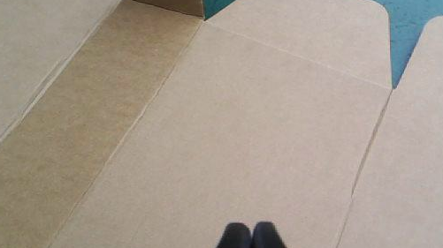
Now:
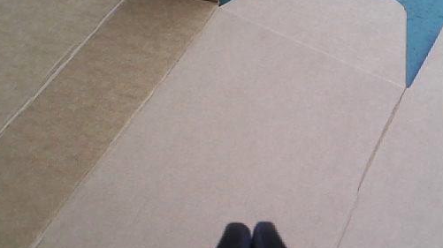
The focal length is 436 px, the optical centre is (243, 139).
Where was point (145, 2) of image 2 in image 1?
[129, 17]
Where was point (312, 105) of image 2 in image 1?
[302, 112]
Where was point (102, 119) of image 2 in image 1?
[95, 139]
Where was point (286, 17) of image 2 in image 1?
[272, 26]
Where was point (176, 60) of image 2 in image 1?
[165, 76]
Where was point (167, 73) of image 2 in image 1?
[157, 89]
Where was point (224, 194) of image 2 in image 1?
[220, 206]
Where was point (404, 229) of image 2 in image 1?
[399, 228]
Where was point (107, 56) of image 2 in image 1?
[97, 76]
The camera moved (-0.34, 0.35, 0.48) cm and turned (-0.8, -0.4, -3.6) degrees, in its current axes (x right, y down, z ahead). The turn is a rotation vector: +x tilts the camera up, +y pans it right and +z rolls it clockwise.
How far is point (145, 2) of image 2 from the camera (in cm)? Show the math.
Same point in image 1: (129, 17)
Lens distortion: small
Without the rotation = (129, 17) rotated by (0.8, 0.4, 3.6) degrees = (140, 4)
Disparity in x = 140 - 145 = -5 px, too small to triangulate
Estimated depth ≈ 42.8 cm
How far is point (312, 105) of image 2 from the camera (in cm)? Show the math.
Same point in image 1: (302, 112)
Lens distortion: small
Without the rotation = (302, 112) rotated by (0.8, 0.4, 3.6) degrees = (307, 110)
Disparity in x = 307 - 312 = -5 px, too small to triangulate
Estimated depth ≈ 36.8 cm
